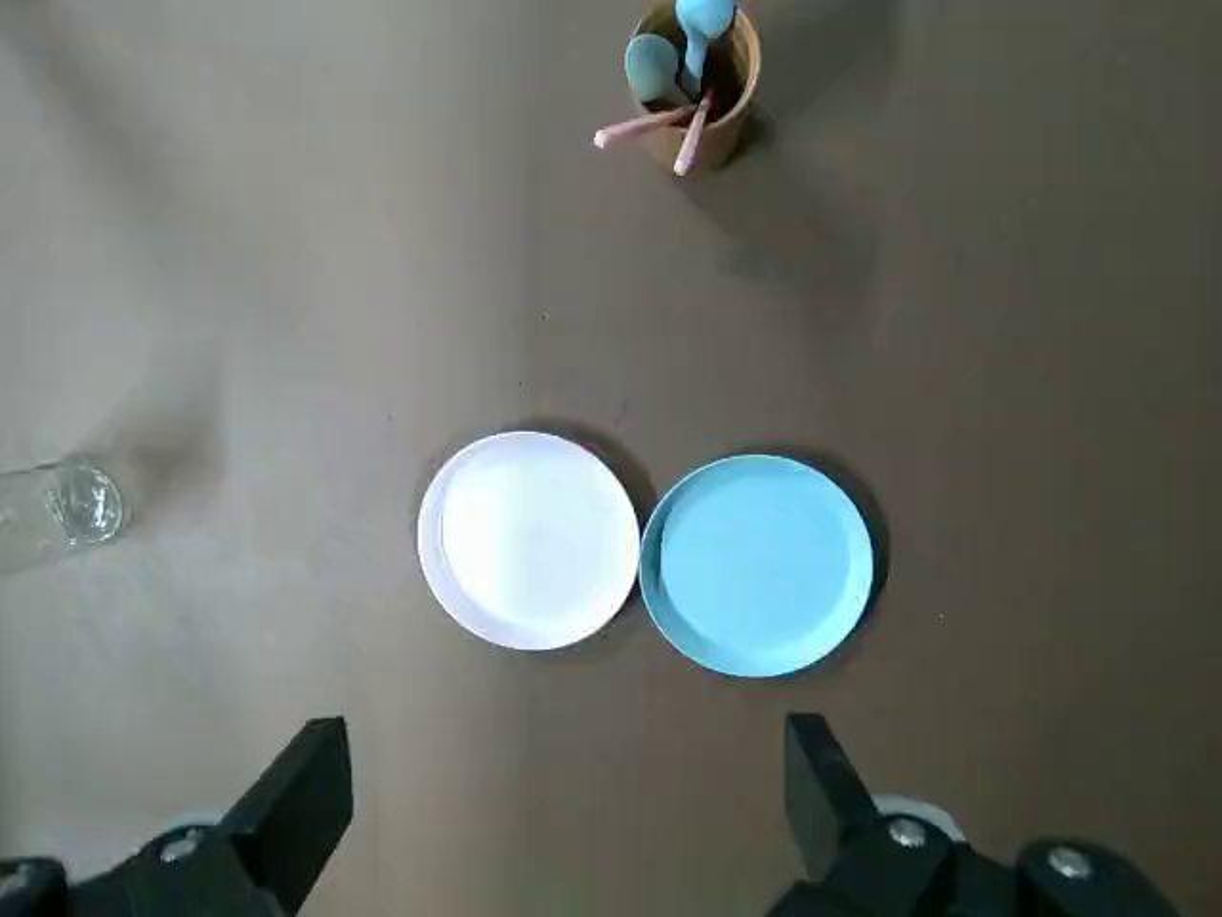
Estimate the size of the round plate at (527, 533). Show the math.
Actual size ≈ 18.2 cm
Opposite edges: (419, 540), (638, 540)
Size in pixels = 638 − 419 = 219 px
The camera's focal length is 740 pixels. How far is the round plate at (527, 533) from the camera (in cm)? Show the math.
Depth = focal length × actual size ÷ size in pixels = 740 × 18.2 ÷ 219 = 61.5 cm
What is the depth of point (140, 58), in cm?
58.6
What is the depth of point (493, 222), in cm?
57.9
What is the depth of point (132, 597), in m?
0.669
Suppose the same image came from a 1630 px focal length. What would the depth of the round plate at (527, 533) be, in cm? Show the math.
Depth = focal length × actual size ÷ size in pixels = 1630 × 18.2 ÷ 219 = 135.5 cm
